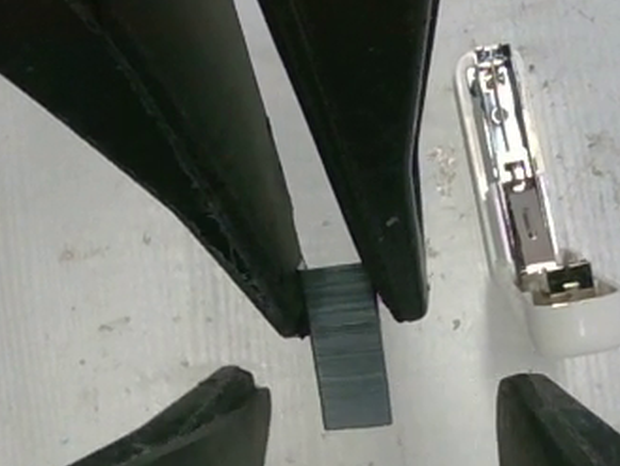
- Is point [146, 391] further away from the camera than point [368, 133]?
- Yes
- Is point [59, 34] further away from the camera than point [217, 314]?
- No
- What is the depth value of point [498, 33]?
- About 35.3 cm
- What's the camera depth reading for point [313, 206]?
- About 35.5 cm
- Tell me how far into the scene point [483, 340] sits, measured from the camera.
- About 32.9 cm
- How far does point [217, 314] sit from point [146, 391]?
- About 4.5 cm
